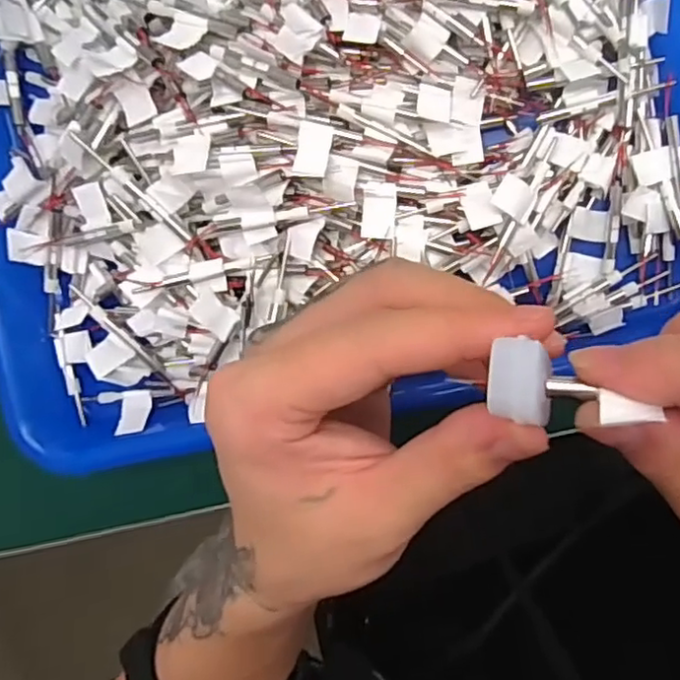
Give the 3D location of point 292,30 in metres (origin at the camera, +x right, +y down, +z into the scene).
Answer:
(-0.017, -0.119, 0.239)

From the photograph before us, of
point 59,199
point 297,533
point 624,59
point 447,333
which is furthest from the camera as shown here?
point 59,199

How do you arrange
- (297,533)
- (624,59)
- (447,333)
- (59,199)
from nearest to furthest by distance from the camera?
(447,333), (297,533), (624,59), (59,199)

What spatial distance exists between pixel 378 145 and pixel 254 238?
6.5 cm

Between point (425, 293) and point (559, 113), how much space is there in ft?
0.442

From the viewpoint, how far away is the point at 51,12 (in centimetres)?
29.8

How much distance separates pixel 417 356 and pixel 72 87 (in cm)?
21.9

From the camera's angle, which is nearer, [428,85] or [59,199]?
[428,85]

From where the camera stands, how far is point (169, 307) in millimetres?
292

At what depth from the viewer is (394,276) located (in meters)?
0.168

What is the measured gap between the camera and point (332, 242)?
27.9 centimetres

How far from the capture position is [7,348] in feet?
1.034

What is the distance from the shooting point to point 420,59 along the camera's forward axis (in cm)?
24.9

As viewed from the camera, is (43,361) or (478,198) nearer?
(478,198)

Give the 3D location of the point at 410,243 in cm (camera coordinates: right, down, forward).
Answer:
(3.1, -4.1, 26.5)

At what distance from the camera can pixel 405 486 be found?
0.559 ft

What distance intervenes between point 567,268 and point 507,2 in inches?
4.46

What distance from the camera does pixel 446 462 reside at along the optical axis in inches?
6.28

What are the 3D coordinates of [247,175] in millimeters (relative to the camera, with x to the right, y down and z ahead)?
(-36, -68, 265)

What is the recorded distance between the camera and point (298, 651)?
313 millimetres

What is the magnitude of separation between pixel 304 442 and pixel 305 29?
0.525 feet

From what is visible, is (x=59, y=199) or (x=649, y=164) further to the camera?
(x=59, y=199)

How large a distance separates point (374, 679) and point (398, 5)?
293 millimetres
